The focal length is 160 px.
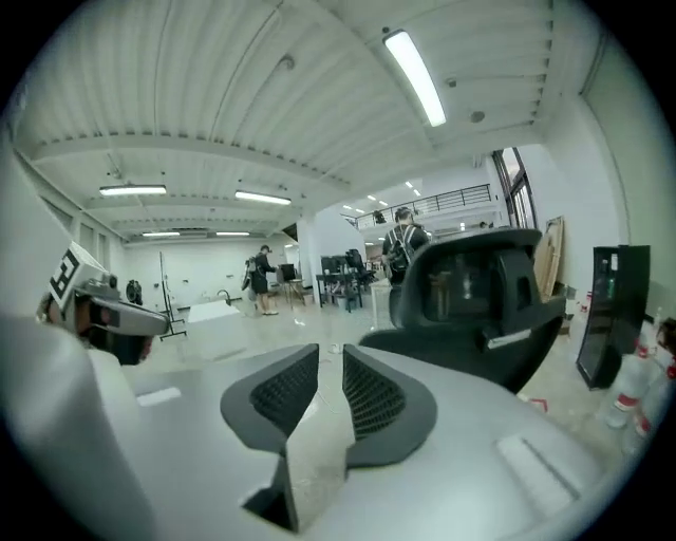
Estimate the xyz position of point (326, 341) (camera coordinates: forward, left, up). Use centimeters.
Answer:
(232.2, 12.6, -116.6)

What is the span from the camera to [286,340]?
8.019 feet

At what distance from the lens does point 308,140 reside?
197.0 cm

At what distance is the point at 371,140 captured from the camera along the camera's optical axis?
207.0 cm

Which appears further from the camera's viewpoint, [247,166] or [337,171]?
[337,171]

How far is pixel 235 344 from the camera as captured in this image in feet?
6.82

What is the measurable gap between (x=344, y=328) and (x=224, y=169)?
3.54 metres

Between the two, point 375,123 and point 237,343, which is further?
point 237,343

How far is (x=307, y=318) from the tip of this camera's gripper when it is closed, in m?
3.61

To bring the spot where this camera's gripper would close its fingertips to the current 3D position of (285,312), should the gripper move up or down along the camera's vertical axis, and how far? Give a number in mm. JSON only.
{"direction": "down", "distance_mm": 1185}

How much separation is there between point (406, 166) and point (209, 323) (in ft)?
13.66

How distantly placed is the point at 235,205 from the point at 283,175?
159.7 centimetres

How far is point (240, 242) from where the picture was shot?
5.46 meters

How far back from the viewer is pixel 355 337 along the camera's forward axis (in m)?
2.34

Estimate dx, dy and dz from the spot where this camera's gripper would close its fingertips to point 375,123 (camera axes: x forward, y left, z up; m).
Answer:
(1.607, -0.558, 2.004)

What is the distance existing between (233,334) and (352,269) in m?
2.81

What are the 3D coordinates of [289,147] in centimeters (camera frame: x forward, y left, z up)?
(206.5, 68.8, 181.4)

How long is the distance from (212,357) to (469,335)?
9.367 feet

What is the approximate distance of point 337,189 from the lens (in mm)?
3332

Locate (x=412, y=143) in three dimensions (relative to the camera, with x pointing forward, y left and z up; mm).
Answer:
(2087, -1268, 2017)

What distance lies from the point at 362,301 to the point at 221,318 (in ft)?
9.91

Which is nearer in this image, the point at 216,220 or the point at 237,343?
the point at 237,343

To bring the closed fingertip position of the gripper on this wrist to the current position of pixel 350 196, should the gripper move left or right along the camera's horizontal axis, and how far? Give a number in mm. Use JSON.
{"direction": "right", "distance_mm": 376}

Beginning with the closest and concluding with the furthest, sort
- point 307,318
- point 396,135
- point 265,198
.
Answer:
point 396,135 < point 265,198 < point 307,318

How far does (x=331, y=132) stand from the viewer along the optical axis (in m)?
1.87

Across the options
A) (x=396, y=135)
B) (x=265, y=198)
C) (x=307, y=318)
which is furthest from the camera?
(x=307, y=318)

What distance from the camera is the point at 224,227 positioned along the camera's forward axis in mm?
4572
